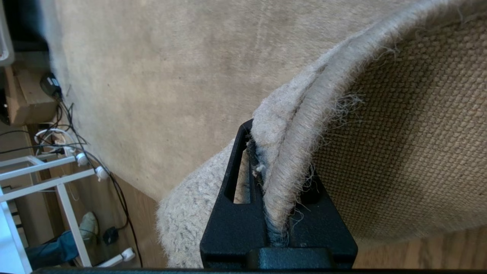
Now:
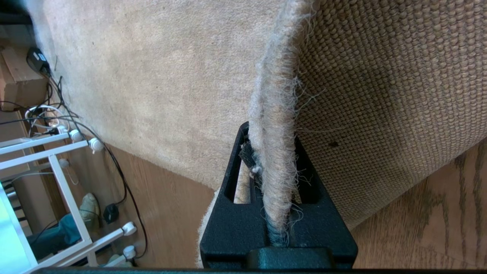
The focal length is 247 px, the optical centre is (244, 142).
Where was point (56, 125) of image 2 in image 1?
[63, 144]
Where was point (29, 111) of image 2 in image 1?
[39, 133]
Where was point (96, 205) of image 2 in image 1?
[96, 225]
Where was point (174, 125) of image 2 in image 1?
[181, 176]
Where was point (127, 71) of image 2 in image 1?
[140, 118]
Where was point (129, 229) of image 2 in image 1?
[128, 255]
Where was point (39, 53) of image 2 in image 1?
[53, 78]
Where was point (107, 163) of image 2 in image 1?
[111, 190]
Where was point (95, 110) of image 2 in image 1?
[104, 141]
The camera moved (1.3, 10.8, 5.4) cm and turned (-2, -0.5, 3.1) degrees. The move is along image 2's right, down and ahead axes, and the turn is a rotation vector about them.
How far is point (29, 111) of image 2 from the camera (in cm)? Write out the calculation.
Same point in image 1: (39, 133)
Lens distortion: too large to triangulate
Estimated depth: about 107.4 cm
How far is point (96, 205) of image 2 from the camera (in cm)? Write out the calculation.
Same point in image 1: (96, 225)
Lens distortion: small
Corrected for the turn = (96, 225) rotated by (2, 0.5, -3.1) degrees = (105, 223)
Disparity in y = 223 - 205 = 18 px
Pixels from centre = 223 - 142 = 81 px
Depth = (focal length * move down - pixels from centre * move ahead) / disparity = (247 * 10.8 - 81 * 5.4) / 18 = (2667.6 - 437.4) / 18 = 2230.2 / 18 = 123.9 cm
